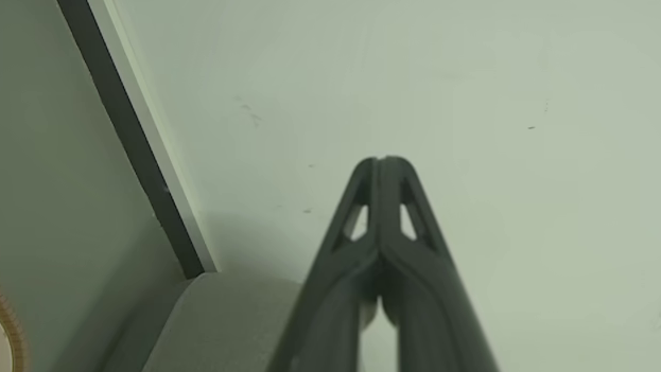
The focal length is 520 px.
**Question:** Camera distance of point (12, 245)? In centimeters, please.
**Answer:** 63.6 cm

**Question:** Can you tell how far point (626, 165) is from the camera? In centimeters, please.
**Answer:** 68.1 cm

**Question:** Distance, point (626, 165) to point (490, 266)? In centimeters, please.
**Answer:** 26.2 cm

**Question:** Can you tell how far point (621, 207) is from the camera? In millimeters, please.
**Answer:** 717 mm

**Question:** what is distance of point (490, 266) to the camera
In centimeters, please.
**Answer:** 82.2 cm

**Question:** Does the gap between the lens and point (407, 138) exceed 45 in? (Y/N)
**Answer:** N

